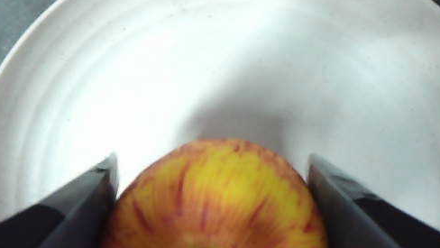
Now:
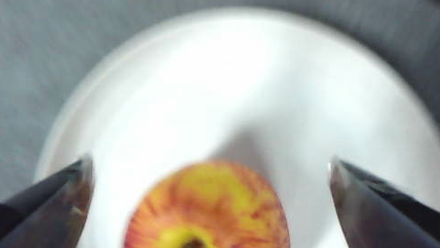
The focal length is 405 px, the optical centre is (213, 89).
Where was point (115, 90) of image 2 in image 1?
[66, 44]
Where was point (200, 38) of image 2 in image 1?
out of view
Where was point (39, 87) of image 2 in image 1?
out of view
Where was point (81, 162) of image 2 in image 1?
on the gripper
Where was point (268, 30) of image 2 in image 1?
out of view
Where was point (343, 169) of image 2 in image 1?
on the gripper
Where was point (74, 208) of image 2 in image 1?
on the gripper
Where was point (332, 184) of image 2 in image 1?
on the gripper
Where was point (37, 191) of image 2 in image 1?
on the gripper
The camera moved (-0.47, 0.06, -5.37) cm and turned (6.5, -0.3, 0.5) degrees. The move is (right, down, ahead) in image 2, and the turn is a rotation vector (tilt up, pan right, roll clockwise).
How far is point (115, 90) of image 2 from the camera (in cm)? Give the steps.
In image 1: (66, 44)
Lens distortion: small
With the camera's turn undone = (66, 44) rotated by (-6.5, 0.3, -0.5) degrees = (69, 91)
Disparity in x = 69 - 115 = -46 px
Pixels from centre = 69 - 213 = -144 px
Depth = (focal length · move right - pixels from centre · move ahead) / disparity = (405 · (-0.47) - (-144) · (-5.37)) / (-46) = (-190.35 - 773.28) / (-46) = -963.63 / (-46) = 20.9 cm
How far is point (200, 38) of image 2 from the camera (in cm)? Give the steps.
In image 1: out of view, so can't triangulate
Depth by eye ≈ 20.4 cm
